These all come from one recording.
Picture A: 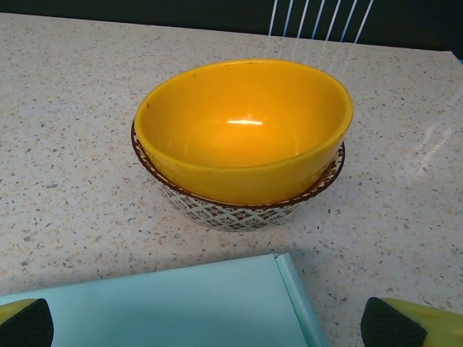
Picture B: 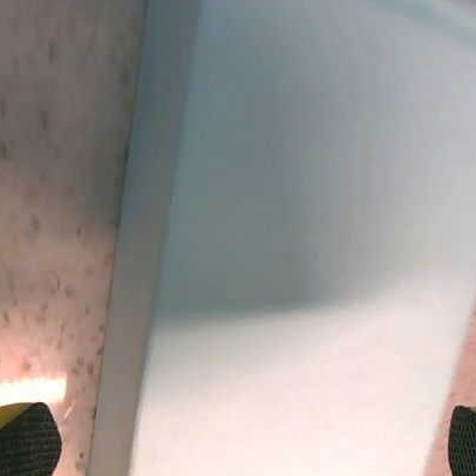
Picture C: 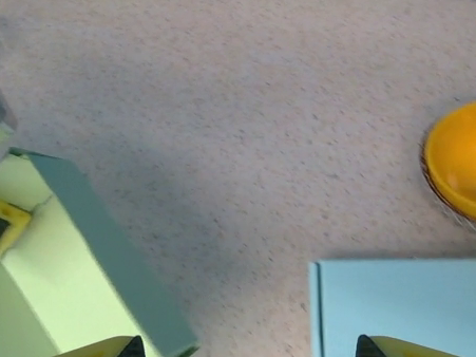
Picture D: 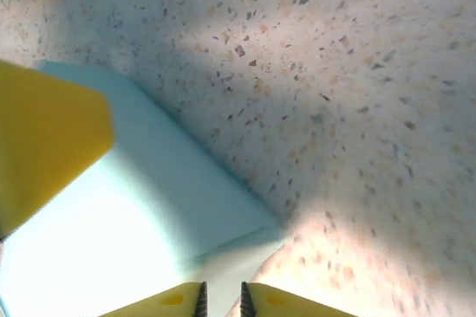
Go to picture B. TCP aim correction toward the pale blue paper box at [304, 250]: Right: 1.2 centimeters, up: 2.6 centimeters
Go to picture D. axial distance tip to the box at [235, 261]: 2.1 centimeters
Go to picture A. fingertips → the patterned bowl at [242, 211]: 6.3 centimeters
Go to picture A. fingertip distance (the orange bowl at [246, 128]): 14.2 centimeters
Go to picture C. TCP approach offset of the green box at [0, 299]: 15.2 centimeters
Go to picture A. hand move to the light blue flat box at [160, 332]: Left: 1.8 centimeters, down: 3.1 centimeters, forward: 2.1 centimeters
